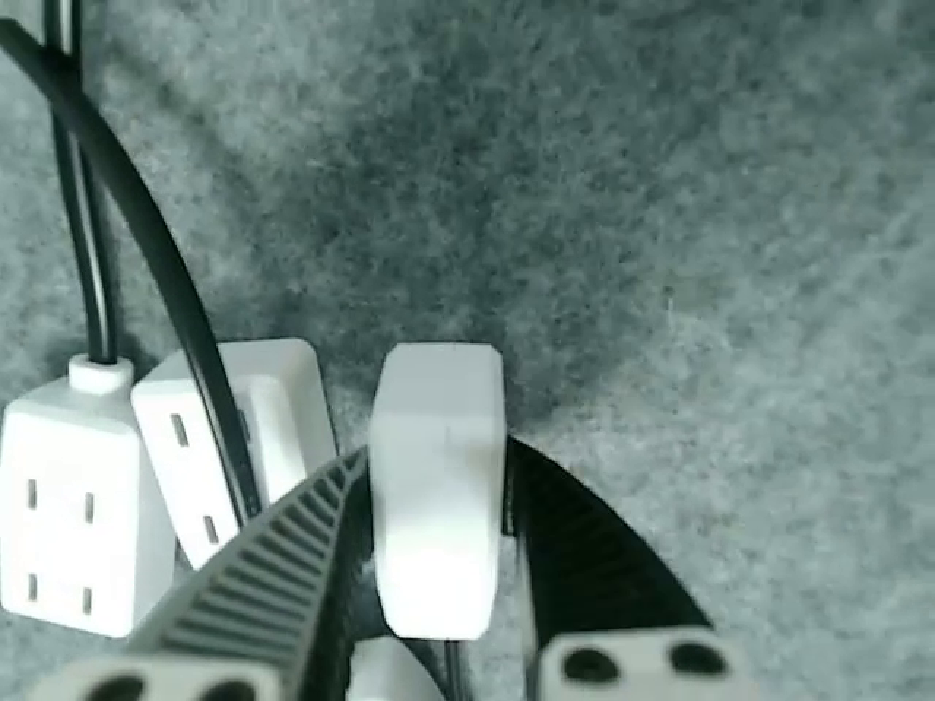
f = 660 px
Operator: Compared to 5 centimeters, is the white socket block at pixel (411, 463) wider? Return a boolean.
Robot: false
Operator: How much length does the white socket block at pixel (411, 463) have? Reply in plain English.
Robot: The physical length of the white socket block at pixel (411, 463) comes to roughly 6 centimeters.
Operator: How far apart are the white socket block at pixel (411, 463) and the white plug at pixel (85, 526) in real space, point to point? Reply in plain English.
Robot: The segment joining the white socket block at pixel (411, 463) and the white plug at pixel (85, 526) has a length of 7 centimeters.
